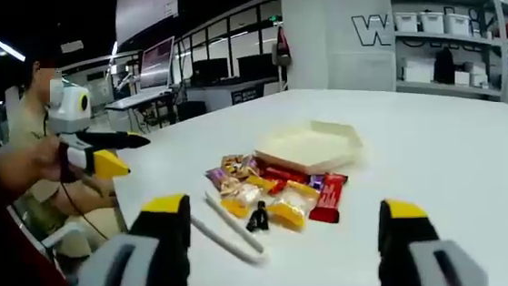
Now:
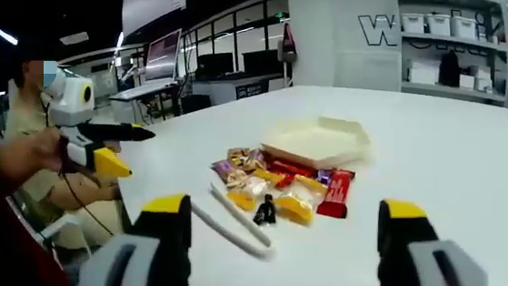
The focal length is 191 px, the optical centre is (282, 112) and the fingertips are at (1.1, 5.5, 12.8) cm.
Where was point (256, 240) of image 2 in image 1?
[249, 247]
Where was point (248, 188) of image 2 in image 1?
[241, 195]
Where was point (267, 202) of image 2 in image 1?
[260, 209]
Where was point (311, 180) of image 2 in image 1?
[303, 186]
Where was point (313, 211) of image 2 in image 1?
[305, 217]
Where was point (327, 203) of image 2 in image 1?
[319, 209]
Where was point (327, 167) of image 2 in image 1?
[320, 172]
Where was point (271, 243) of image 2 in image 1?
[264, 250]
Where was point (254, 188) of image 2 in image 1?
[247, 195]
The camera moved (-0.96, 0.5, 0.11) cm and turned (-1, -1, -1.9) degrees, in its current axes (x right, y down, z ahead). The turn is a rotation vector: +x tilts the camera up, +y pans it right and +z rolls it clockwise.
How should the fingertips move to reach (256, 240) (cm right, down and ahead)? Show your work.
Match in image 1: (249, 247)
Lens distortion: too large to triangulate
Depth by eye ~ 16.7 cm
Right of the camera ~ -2.8 cm
Down from the camera ~ 13.5 cm
Offset = (right, down, depth) - fingertips = (-2.8, 13.5, 16.7) - (1.1, 5.5, 12.8) = (-3.9, 8.0, 3.9) cm
Between the fingers? no
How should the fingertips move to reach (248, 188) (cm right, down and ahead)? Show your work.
Match in image 1: (241, 195)
Lens distortion: small
With the camera's turn undone = (241, 195) rotated by (1, 1, 1.9) degrees = (242, 189)
Parallax in x = 242 - 248 = -6 px, too small to triangulate
Depth by eye ~ 24.0 cm
Right of the camera ~ -4.6 cm
Down from the camera ~ 10.2 cm
Offset = (right, down, depth) - fingertips = (-4.6, 10.2, 24.0) - (1.1, 5.5, 12.8) = (-5.7, 4.7, 11.2) cm
Between the fingers? no
